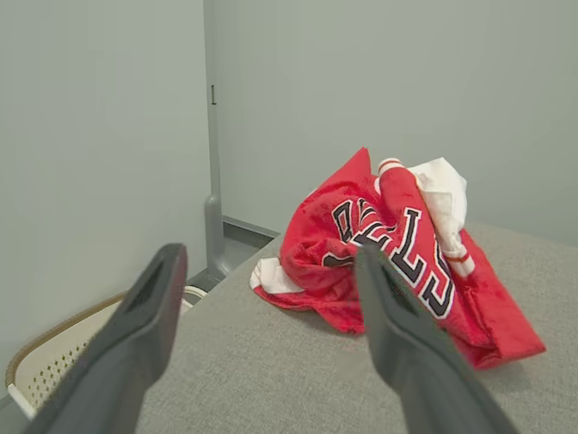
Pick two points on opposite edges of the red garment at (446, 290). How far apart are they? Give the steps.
Actual size ≈ 21.6 cm
Edges: (294, 214), (536, 335)
Size in the image = √((536 − 294)² + (335 − 214)²) = 271 px
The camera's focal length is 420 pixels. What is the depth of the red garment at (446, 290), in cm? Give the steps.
Distance from the camera = focal length × actual size / size in the image = 420 × 21.6 / 271 = 33.5 cm
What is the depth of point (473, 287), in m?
0.303
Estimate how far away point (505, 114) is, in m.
0.697
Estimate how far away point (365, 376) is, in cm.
29.9
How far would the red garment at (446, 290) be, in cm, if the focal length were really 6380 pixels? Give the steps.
Distance from the camera = focal length × actual size / size in the image = 6380 × 21.6 / 271 = 508.5 cm
